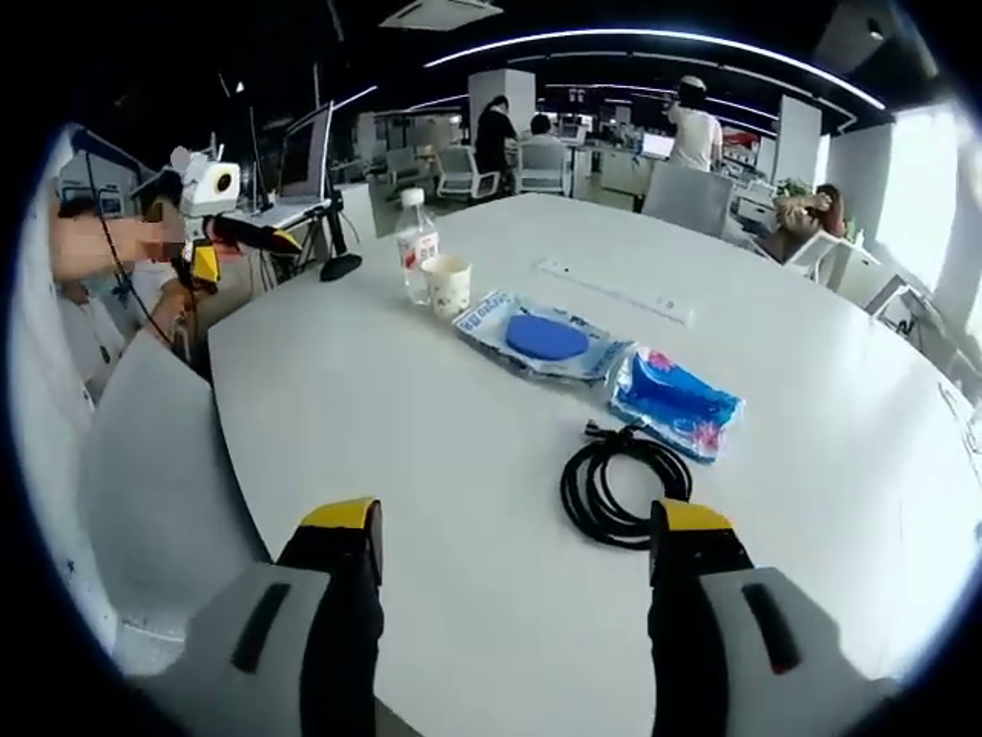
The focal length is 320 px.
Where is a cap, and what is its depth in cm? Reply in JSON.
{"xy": [415, 195], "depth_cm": 38.8}
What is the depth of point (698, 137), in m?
1.69
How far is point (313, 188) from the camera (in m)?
0.57
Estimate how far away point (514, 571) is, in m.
0.20
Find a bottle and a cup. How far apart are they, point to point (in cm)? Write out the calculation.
Bottle: at (418, 238), depth ≈ 41.6 cm
Cup: at (445, 295), depth ≈ 41.2 cm
Difference in the image plane ≈ 9.5 cm
Depth difference = 41.6 − 41.2 = 0.4 cm
Distance = √(difference in the image plane² + depth difference²) = √(9.5² + 0.4²) = 9.5 cm
